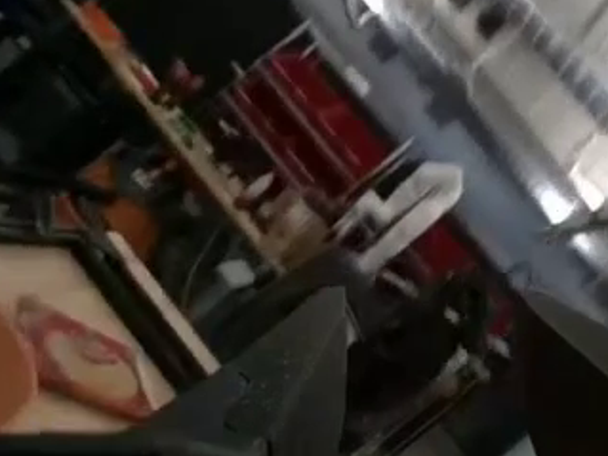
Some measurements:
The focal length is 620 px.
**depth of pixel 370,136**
15 feet.

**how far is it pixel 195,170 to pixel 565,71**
8 feet.

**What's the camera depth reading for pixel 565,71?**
12 feet.

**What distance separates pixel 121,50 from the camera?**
11 feet.

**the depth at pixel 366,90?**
15 feet.

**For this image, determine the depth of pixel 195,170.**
10 feet.

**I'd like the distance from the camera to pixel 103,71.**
11 feet.

